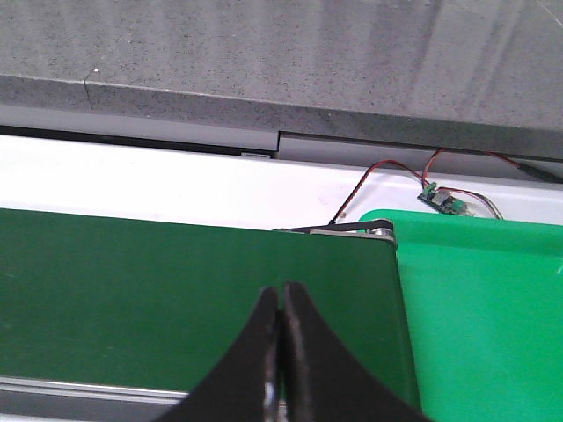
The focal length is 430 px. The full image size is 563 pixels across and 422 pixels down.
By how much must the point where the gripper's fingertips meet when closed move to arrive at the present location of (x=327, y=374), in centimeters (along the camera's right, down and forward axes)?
(0.5, -0.3, -4.5)

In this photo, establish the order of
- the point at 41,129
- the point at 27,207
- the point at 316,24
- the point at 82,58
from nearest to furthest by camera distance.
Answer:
the point at 27,207
the point at 82,58
the point at 41,129
the point at 316,24

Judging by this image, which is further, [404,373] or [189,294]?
[189,294]

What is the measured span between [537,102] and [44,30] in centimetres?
64.0

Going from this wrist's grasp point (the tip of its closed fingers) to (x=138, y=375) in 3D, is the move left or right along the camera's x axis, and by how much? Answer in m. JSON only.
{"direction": "left", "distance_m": 0.096}

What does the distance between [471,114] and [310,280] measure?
0.300 metres

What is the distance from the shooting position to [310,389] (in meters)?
0.067

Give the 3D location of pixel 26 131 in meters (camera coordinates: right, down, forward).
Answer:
(-0.328, -0.090, 0.569)

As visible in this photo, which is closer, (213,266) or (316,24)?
(213,266)

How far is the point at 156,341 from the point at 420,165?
0.402 metres

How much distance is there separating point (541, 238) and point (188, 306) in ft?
1.234

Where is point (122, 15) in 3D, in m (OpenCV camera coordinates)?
(-0.225, -0.267, 0.630)

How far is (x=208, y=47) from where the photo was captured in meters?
0.580

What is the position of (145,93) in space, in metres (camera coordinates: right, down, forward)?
(-0.152, -0.123, 0.498)

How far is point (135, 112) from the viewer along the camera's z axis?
1.701 feet

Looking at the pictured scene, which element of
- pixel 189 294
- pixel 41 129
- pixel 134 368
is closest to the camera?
pixel 134 368

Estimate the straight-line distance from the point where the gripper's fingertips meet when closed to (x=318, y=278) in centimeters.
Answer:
24.4

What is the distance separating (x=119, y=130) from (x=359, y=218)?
1.063ft

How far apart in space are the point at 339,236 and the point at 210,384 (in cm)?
32.7

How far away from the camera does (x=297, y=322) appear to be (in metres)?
0.090

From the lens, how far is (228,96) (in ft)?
1.633

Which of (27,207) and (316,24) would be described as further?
(316,24)

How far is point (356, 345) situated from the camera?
317mm

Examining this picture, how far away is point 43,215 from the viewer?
380 millimetres

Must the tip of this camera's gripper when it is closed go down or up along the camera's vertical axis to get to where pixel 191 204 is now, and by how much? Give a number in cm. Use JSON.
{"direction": "up", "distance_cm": 2.8}

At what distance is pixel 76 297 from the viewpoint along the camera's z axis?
327mm

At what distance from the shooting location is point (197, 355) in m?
0.303
